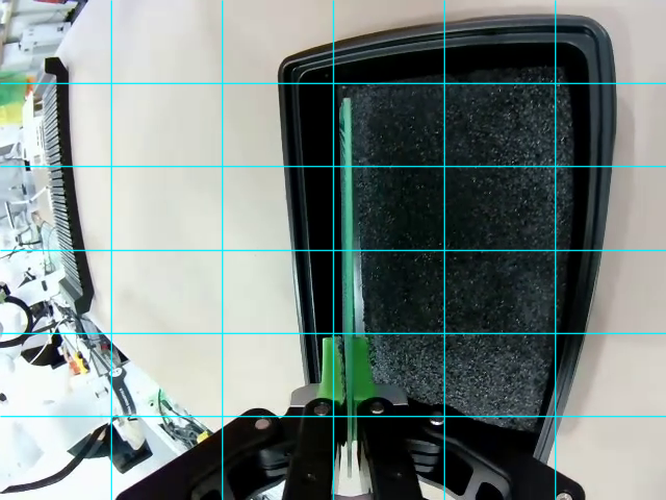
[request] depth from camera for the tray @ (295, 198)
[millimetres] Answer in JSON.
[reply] {"result_mm": 174}
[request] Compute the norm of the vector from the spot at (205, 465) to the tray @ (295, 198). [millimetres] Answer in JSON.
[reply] {"result_mm": 124}
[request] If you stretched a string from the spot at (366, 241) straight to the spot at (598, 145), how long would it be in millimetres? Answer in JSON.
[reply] {"result_mm": 114}
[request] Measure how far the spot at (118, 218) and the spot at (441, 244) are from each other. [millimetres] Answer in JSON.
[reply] {"result_mm": 421}
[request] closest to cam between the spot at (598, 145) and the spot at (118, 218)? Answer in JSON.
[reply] {"result": "spot at (598, 145)"}
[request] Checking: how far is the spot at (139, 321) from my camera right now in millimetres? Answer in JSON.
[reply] {"result_mm": 466}
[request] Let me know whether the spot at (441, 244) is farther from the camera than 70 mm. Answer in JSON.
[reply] {"result": true}
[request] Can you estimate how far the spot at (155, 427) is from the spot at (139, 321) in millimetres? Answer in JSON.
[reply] {"result_mm": 723}
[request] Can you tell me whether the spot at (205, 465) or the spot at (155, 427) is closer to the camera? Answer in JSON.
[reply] {"result": "spot at (205, 465)"}
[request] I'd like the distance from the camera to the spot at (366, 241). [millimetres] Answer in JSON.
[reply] {"result_mm": 180}
